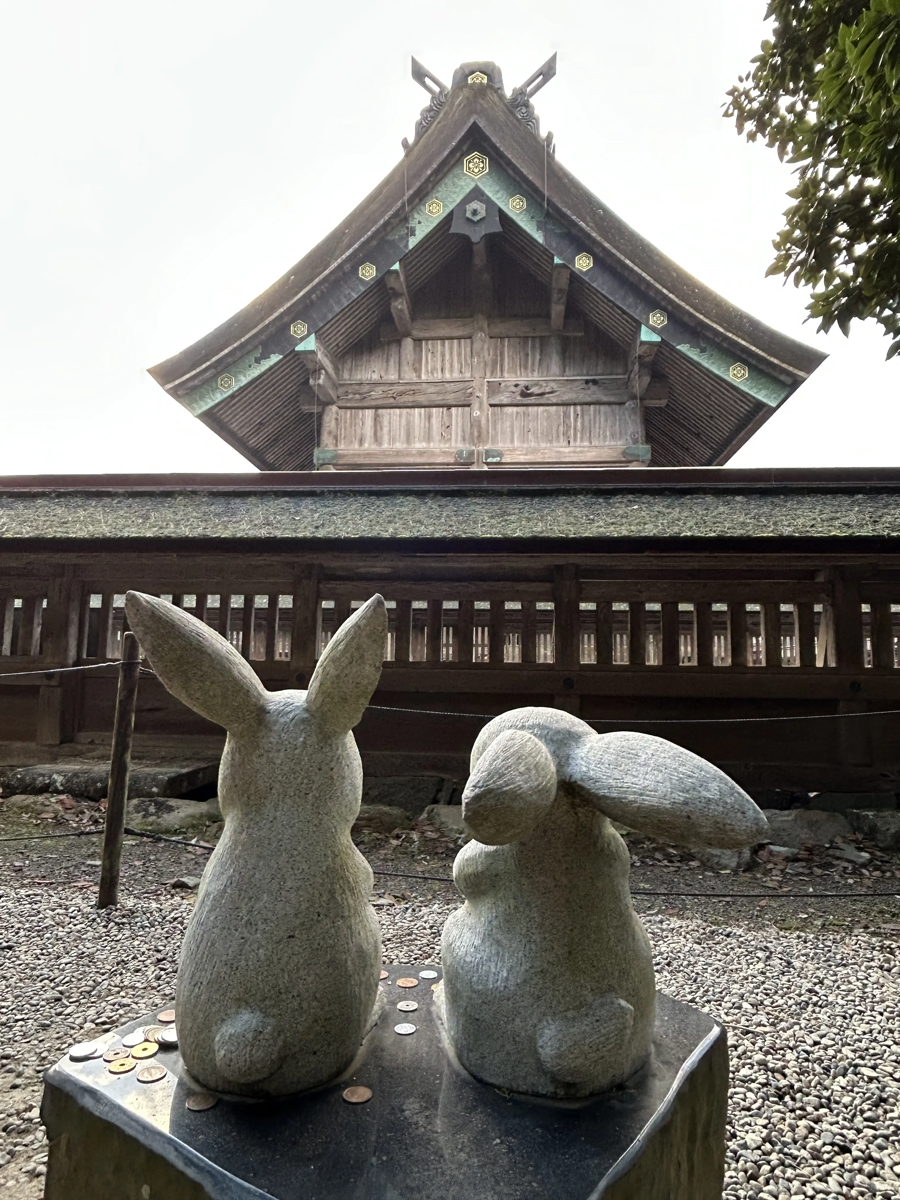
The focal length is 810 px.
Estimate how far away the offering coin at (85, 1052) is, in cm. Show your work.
Edges: (68, 1055), (105, 1045)
Real size: about 3.3 cm
Size in pixels = sqrt((105 - 68)^2 + (1055 - 1045)^2) = 38 px
Depth = focal length * real size / size in pixels = 810 * 3.3 / 38 = 70.3 cm
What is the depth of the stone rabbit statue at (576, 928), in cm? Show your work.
Edges: (564, 712), (564, 1097)
Real size: about 30.2 cm
Size in pixels = 1097 - 712 = 385 px
Depth = focal length * real size / size in pixels = 810 * 30.2 / 385 = 63.5 cm
